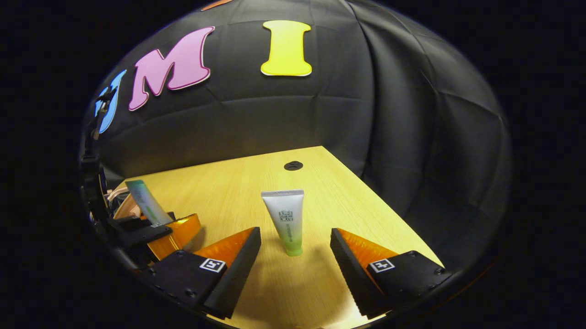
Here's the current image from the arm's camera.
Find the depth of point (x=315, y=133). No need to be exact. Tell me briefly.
Point (x=315, y=133) has a depth from the camera of 52 centimetres.
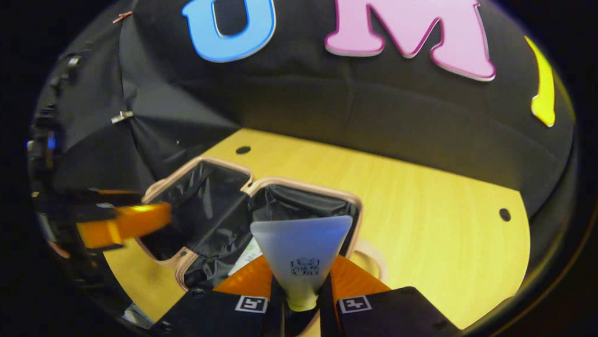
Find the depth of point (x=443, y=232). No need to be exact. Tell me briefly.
Point (x=443, y=232) has a depth from the camera of 29 centimetres.
